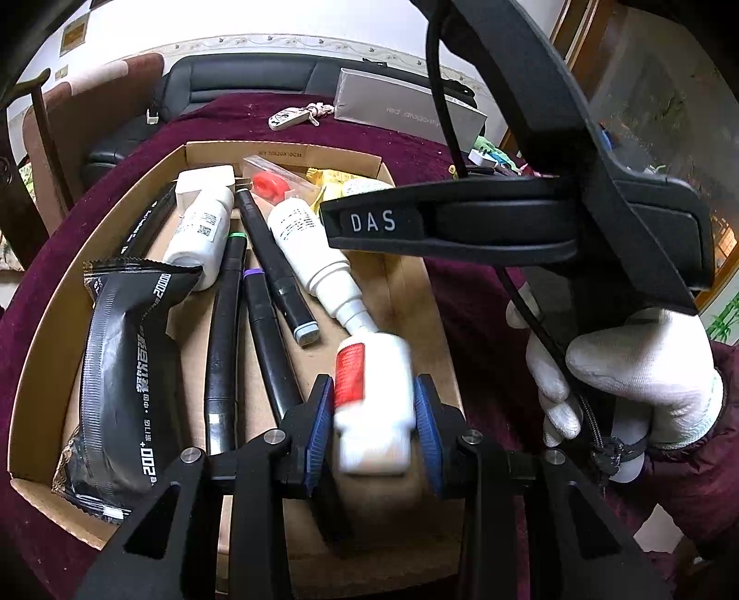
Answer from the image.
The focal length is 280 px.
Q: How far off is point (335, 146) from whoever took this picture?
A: 341 millimetres
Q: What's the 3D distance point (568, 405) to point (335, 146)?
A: 389 millimetres
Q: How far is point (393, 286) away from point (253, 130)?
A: 340 millimetres
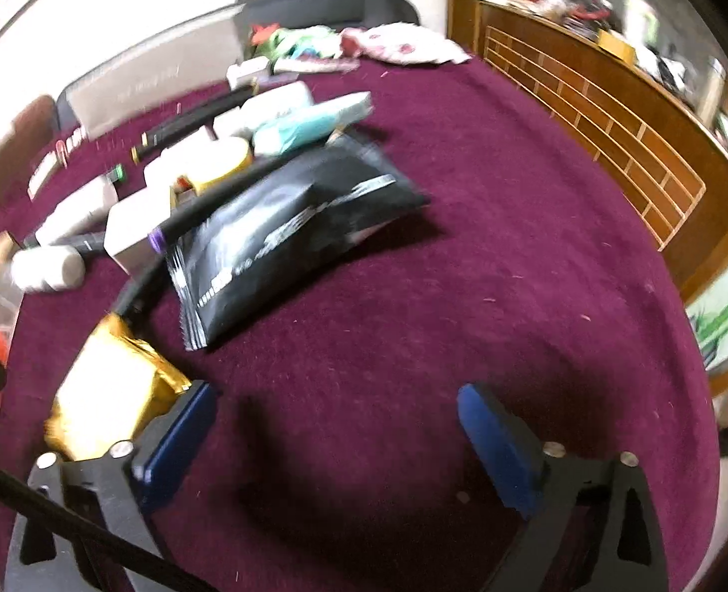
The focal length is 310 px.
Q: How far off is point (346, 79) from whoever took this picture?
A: 284 millimetres
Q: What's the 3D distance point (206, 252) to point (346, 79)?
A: 278 millimetres
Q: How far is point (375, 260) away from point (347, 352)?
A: 50 millimetres
